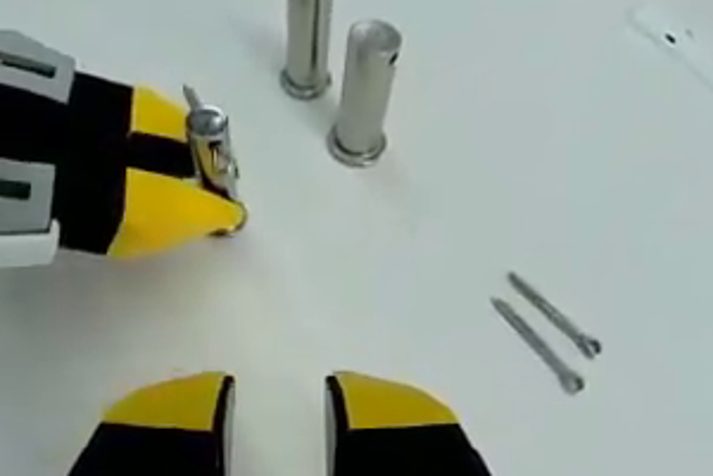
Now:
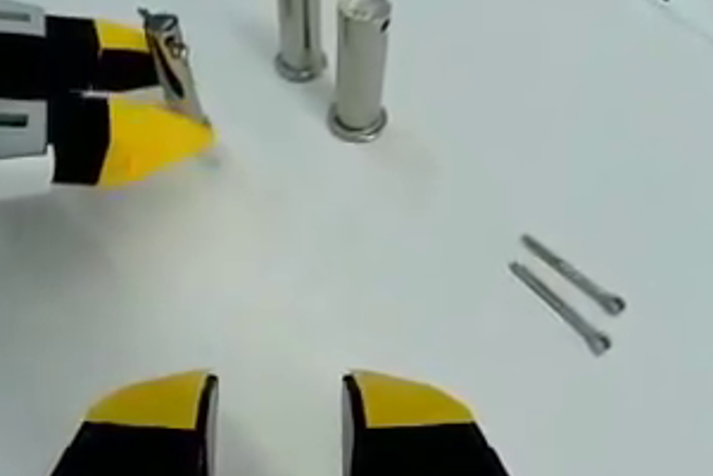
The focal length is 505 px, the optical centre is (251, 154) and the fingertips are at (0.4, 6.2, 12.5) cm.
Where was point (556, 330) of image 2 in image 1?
[532, 367]
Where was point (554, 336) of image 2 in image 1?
[531, 372]
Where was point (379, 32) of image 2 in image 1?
[387, 63]
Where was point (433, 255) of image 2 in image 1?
[420, 284]
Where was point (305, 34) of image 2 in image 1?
[312, 53]
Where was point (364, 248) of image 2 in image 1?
[354, 272]
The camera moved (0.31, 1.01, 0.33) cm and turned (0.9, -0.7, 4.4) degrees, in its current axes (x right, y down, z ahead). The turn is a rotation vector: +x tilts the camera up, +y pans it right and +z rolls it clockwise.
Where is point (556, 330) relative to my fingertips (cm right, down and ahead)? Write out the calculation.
In image 1: (532, 367)
Lens distortion: too large to triangulate
Estimated depth: about 15.1 cm
Right of the camera: about 11.1 cm
Down from the camera: about 6.4 cm
Offset = (right, down, depth) - fingertips = (11.1, 6.4, 15.1) - (0.4, 6.2, 12.5) = (10.7, 0.2, 2.6) cm
Would the fingertips close on that exact spot? no
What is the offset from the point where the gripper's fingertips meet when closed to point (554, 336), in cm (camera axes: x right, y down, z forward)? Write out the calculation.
In image 1: (531, 372)
Lens distortion: too large to triangulate
Estimated depth: about 15.0 cm
Right of the camera: about 11.0 cm
Down from the camera: about 6.6 cm
Offset = (right, down, depth) - fingertips = (11.0, 6.6, 15.0) - (0.4, 6.2, 12.5) = (10.6, 0.4, 2.5) cm
Would the fingertips close on that exact spot? no
